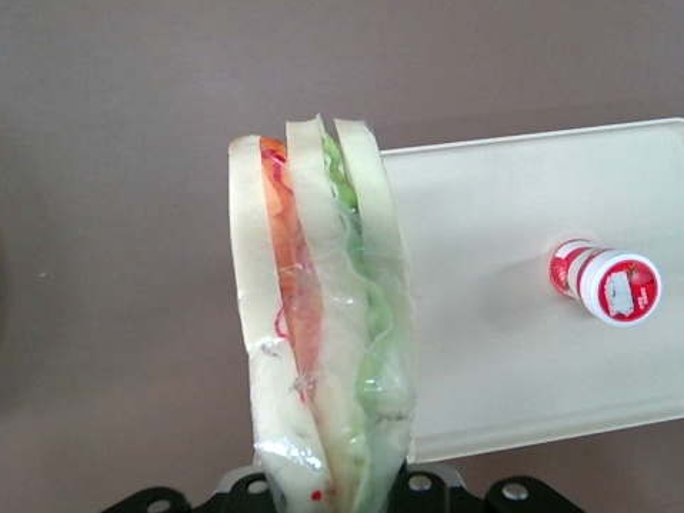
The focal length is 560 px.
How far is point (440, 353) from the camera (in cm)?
46.7
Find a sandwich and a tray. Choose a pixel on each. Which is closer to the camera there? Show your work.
Sandwich: at (323, 277), depth ~ 14.2 cm
Tray: at (520, 369), depth ~ 47.8 cm
Compare the depths: 14.2 < 47.8
Closer to the camera: sandwich
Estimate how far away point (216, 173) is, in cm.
43.0
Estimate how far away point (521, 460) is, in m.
0.49
